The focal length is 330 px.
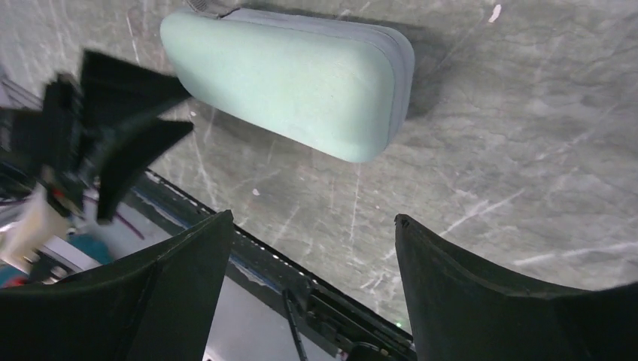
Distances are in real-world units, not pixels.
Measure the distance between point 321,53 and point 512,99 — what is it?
4.13 inches

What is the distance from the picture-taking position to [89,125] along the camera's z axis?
21.7cm

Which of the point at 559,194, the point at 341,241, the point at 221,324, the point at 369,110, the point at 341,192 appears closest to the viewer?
the point at 369,110

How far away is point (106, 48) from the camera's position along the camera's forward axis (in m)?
0.38

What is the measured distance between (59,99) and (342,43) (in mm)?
202

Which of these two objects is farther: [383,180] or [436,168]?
[383,180]

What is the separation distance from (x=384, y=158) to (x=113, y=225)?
27.81 inches

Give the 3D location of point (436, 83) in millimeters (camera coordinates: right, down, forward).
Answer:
(66, -56, 191)

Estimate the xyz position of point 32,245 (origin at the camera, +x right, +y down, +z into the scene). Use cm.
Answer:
(-18.9, 4.3, 20.9)

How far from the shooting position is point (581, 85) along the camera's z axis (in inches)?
6.06

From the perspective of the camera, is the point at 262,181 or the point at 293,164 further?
the point at 262,181

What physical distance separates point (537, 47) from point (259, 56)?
140mm

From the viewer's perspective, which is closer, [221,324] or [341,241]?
[341,241]

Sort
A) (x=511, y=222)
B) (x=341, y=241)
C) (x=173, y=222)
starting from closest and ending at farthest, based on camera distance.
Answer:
1. (x=511, y=222)
2. (x=341, y=241)
3. (x=173, y=222)

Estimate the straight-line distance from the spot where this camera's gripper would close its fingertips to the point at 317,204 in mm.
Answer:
154

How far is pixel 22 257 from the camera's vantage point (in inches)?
8.06

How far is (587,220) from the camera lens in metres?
0.18

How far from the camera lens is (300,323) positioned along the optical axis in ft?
1.40

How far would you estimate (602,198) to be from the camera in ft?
0.56

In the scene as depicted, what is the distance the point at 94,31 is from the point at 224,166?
230 millimetres

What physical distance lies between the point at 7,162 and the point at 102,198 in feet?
0.24

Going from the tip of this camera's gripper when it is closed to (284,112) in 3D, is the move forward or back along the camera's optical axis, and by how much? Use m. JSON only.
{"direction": "forward", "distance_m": 0.037}

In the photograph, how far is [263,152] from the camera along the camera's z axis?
0.31 m

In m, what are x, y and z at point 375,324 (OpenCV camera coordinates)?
(0.052, 0.152, 0.340)

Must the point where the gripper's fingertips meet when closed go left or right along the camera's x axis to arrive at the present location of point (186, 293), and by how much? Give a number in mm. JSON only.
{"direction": "left", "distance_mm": 37}

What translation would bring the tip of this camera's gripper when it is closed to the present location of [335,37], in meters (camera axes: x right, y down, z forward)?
(0.011, -0.086, 0.005)

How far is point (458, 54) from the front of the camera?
178mm
